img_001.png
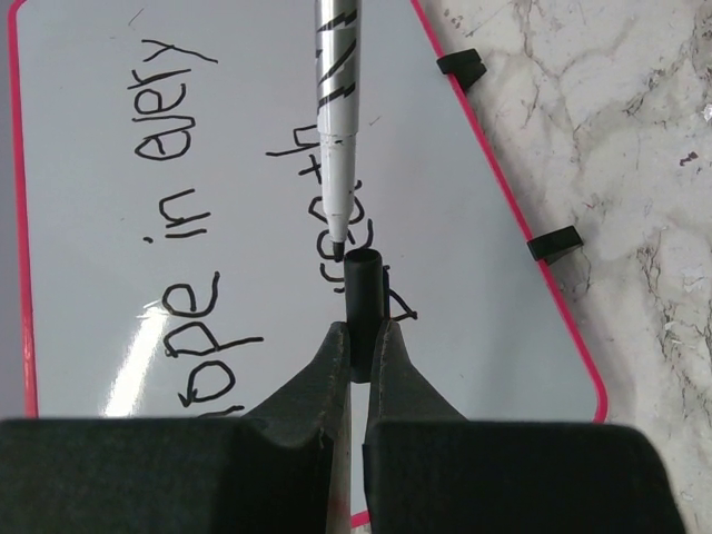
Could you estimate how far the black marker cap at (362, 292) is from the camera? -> about 135 mm
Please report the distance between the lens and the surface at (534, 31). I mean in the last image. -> about 331 mm
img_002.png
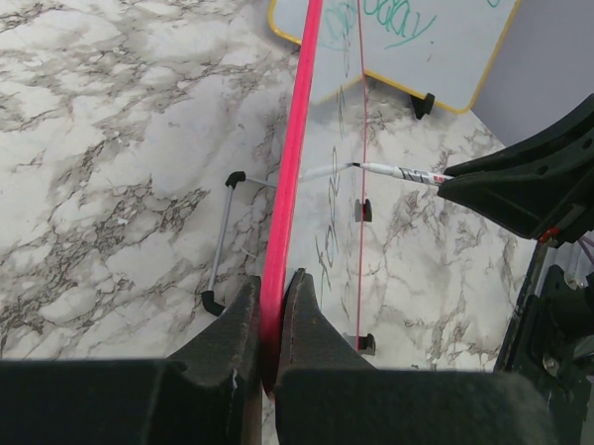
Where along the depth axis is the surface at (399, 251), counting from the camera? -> about 526 mm
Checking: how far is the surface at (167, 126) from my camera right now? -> about 441 mm
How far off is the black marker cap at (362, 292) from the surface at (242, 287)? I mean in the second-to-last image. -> about 165 mm
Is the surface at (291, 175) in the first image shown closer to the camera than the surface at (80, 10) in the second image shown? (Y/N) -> Y
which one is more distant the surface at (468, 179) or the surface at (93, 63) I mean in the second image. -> the surface at (93, 63)
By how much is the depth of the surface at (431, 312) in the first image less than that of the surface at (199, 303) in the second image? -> 93 mm
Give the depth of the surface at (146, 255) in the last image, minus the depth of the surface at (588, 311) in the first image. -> 73 mm
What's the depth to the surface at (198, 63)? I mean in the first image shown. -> about 353 mm
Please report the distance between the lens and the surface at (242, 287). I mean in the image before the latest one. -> about 285 mm
